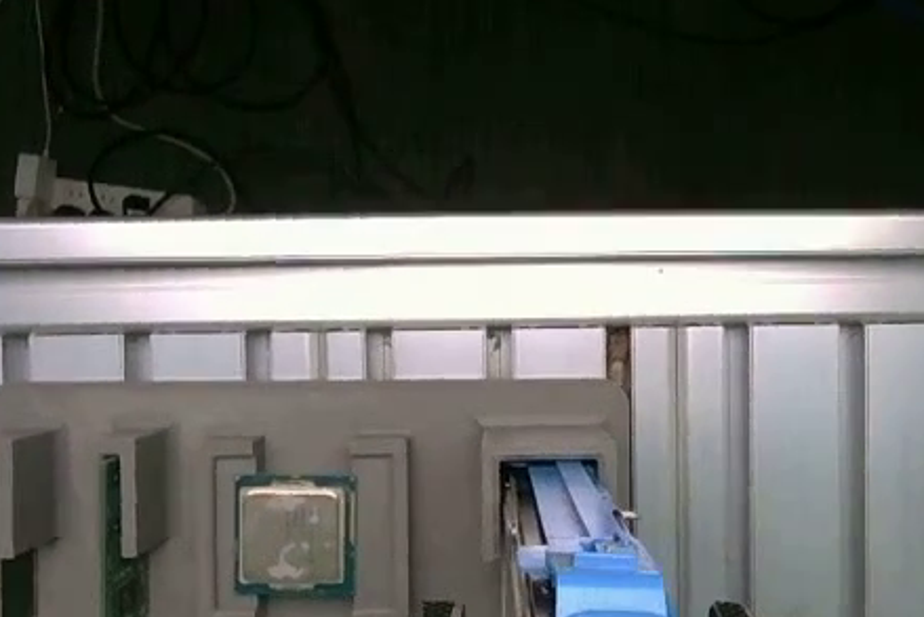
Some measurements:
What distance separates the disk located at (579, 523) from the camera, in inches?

7.0 inches.

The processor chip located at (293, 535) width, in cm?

3.6 centimetres.

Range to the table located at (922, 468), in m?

0.285 metres.

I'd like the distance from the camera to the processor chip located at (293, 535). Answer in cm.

25.5 centimetres.

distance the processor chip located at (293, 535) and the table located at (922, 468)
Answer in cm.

21.0 centimetres.

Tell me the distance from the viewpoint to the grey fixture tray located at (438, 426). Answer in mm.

269 millimetres.

